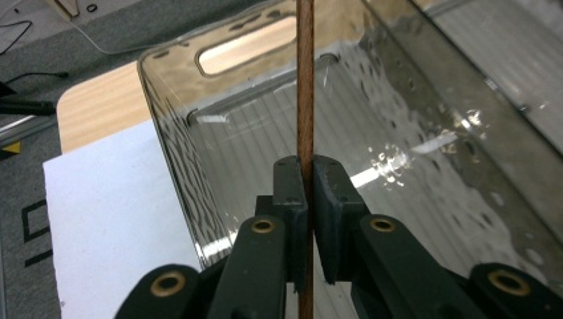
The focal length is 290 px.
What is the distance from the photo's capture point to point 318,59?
0.269m

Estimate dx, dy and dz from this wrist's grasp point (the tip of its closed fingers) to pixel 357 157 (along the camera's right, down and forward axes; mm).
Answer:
(51, -9, 116)

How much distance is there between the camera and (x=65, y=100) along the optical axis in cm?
30.9

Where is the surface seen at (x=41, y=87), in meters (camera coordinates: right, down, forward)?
(-1.023, -0.311, 1.219)

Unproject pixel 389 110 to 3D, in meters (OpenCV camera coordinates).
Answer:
(0.082, -0.037, 0.218)

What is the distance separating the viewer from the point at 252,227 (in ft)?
0.225

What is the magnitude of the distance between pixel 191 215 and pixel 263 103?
13.6cm

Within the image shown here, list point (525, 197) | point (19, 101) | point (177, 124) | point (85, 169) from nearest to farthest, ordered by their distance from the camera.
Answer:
point (525, 197), point (177, 124), point (85, 169), point (19, 101)

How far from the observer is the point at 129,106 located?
0.966 ft

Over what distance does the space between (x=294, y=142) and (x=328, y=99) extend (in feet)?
0.169

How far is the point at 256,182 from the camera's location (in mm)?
231

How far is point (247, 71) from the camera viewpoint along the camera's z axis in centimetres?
25.3

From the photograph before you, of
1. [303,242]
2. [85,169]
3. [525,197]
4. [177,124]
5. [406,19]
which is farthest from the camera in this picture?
[85,169]

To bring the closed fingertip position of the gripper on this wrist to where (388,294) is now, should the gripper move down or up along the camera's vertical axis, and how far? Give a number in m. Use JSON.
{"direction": "down", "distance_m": 0.018}

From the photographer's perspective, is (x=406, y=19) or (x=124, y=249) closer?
(x=406, y=19)

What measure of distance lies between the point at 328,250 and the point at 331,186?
1.8 cm

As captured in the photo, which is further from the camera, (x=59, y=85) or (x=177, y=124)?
(x=59, y=85)

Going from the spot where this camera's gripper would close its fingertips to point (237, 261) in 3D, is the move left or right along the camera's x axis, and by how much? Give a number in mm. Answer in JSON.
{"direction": "left", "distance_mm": 19}

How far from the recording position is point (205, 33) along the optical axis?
19.9cm

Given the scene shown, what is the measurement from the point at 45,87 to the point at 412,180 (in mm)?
1524

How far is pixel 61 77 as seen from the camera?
4.035 ft

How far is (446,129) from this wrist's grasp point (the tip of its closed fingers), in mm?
106

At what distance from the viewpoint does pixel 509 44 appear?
25.7cm

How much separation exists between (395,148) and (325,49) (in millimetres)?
111

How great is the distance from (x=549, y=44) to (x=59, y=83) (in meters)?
1.545

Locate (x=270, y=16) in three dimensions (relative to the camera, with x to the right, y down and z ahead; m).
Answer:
(-0.008, -0.105, 0.210)

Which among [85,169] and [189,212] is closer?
[189,212]
